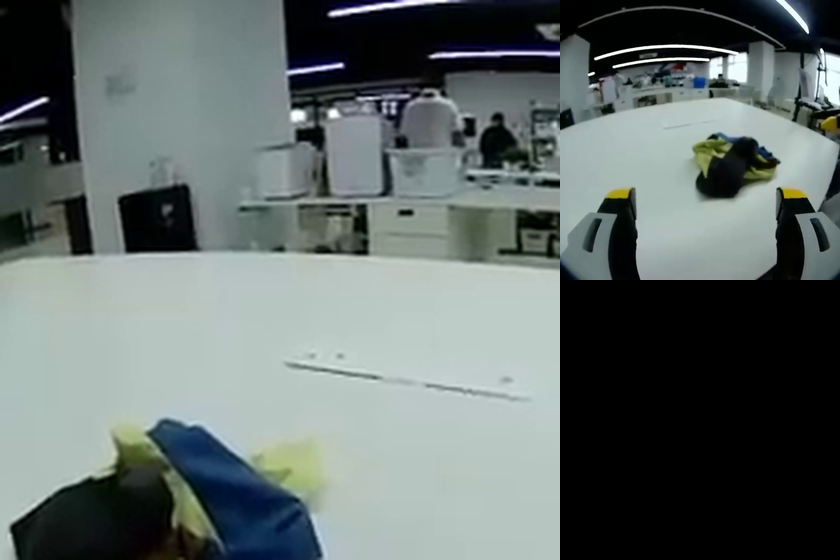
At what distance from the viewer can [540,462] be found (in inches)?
15.42

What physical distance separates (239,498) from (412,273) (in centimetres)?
81.7

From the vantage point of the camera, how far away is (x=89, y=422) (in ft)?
1.79

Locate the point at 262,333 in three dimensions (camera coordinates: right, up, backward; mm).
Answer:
(-24, -76, -775)

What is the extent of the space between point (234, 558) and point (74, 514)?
109 mm

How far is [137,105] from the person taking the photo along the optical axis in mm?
3069

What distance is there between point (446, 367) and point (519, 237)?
4.39 m

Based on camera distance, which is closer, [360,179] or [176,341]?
[176,341]

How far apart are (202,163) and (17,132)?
4.51 m

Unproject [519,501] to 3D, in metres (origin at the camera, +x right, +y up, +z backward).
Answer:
(0.172, -0.156, -0.346)

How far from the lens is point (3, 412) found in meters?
0.59

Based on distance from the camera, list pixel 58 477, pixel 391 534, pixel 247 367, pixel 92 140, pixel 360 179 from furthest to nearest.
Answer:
pixel 92 140
pixel 360 179
pixel 247 367
pixel 58 477
pixel 391 534

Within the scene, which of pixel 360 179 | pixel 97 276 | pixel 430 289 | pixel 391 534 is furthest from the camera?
pixel 360 179

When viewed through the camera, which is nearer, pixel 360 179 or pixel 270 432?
pixel 270 432

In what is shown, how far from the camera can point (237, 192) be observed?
125.59 inches

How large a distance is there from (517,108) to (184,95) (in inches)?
174.82

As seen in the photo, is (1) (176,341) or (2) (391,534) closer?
(2) (391,534)

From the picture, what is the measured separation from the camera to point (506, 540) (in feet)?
1.01

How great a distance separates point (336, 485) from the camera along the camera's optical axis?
15.65 inches

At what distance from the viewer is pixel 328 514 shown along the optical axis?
0.36 metres

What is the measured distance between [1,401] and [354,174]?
217.8 centimetres

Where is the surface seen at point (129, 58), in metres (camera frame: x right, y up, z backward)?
(-0.906, 1.346, -3.047)

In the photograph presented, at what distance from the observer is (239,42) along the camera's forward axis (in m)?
3.19
